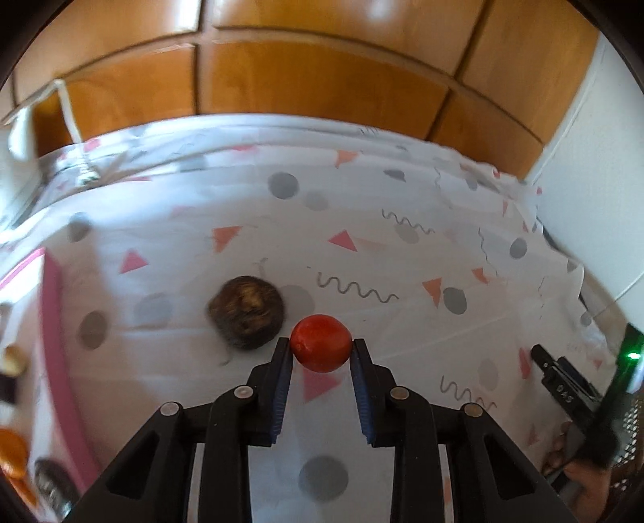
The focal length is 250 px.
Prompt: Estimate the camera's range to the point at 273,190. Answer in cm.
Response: 23.2

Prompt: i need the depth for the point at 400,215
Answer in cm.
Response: 26.3

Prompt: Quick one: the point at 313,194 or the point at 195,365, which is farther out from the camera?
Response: point at 313,194

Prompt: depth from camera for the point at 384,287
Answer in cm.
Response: 20.2

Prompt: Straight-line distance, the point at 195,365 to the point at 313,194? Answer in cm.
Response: 19.2

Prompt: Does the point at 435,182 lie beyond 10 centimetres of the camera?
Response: yes

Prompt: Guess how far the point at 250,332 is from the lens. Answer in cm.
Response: 13.7

